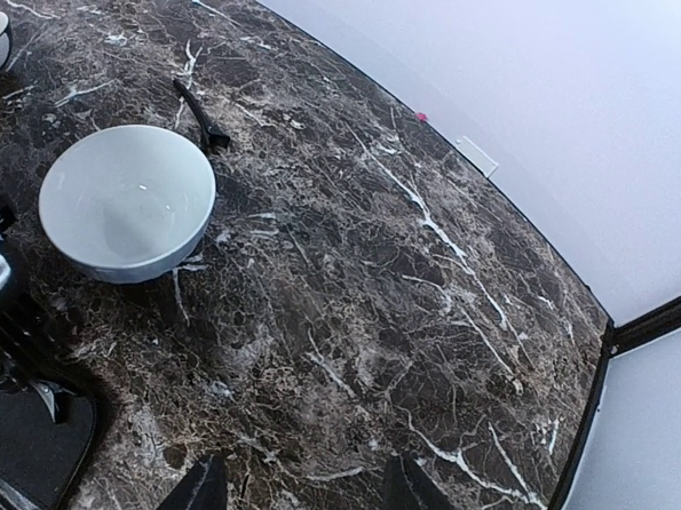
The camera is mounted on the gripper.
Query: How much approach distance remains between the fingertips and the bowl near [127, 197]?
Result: The approach depth from the fingertips to the bowl near [127, 197] is about 19.8 cm.
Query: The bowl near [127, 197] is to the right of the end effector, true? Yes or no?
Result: No.
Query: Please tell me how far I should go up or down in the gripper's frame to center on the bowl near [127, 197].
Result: The gripper's vertical error to the bowl near [127, 197], expressed in its own frame, is 2.6 cm up.
